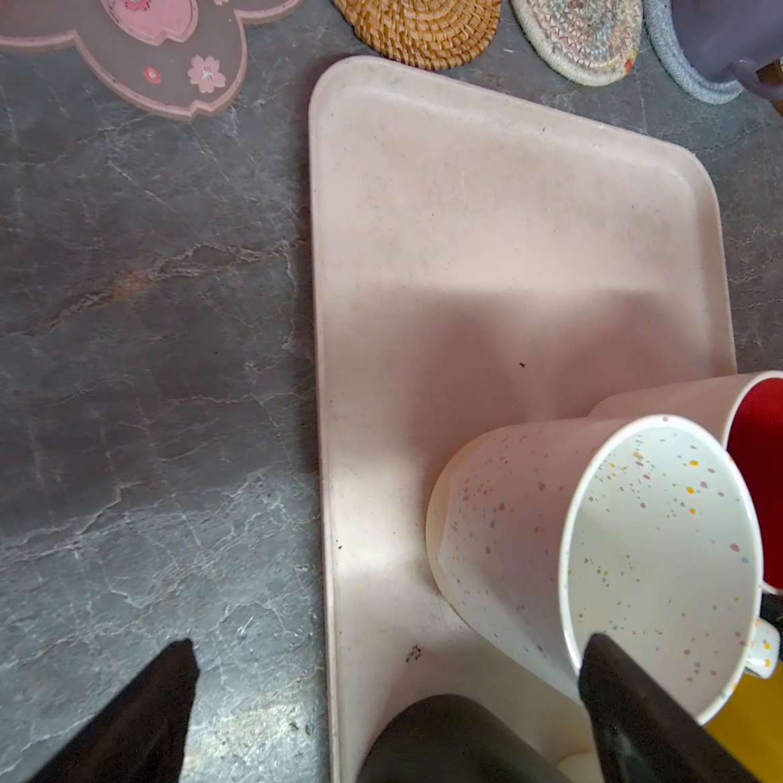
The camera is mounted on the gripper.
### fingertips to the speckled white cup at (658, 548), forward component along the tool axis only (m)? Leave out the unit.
0.075

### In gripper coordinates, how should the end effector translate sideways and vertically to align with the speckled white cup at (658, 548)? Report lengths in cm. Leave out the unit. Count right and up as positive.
(10.9, -4.2)

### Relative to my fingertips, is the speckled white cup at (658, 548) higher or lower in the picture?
higher

